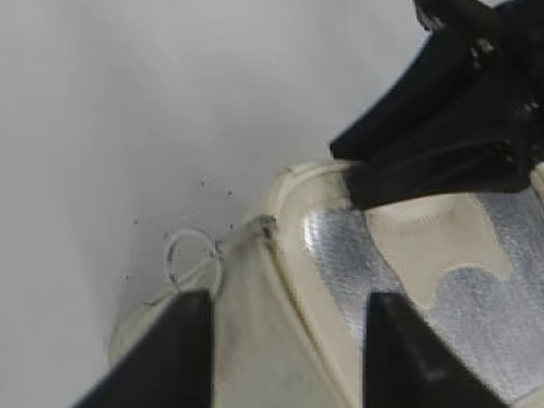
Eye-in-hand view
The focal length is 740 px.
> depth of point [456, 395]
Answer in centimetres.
About 8.8 cm.
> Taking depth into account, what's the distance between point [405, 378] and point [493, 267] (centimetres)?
It's about 26.4 cm.
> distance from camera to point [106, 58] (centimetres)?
About 47.0 cm from the camera.
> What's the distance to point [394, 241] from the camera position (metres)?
Approximately 0.319 m.
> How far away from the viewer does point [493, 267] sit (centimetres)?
Around 34.2 cm.
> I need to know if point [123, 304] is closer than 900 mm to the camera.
Yes
